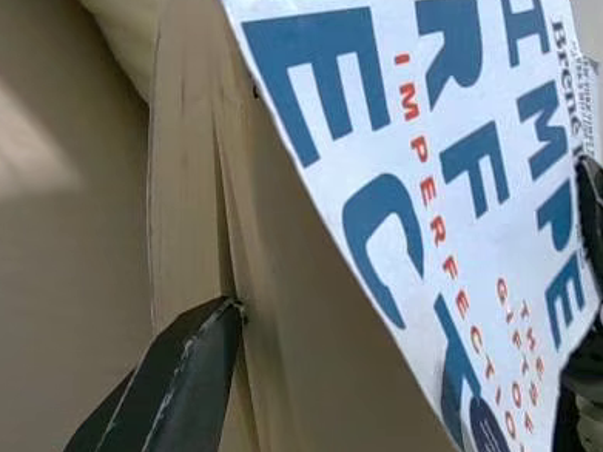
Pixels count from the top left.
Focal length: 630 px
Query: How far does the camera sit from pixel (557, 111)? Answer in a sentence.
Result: The distance from the camera to pixel (557, 111) is 21.7 centimetres.
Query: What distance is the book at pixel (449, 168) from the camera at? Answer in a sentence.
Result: The book at pixel (449, 168) sits 14.2 centimetres from the camera.
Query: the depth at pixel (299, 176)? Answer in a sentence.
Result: Seen from the camera, pixel (299, 176) lies at a depth of 9.6 centimetres.
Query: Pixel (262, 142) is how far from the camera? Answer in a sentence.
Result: The distance from the camera to pixel (262, 142) is 10.1 centimetres.
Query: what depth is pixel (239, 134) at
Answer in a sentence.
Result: Relative to the camera, pixel (239, 134) sits at a depth of 10.1 centimetres.
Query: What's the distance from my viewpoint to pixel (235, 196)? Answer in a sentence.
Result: The z-distance from the camera to pixel (235, 196) is 10.5 centimetres.
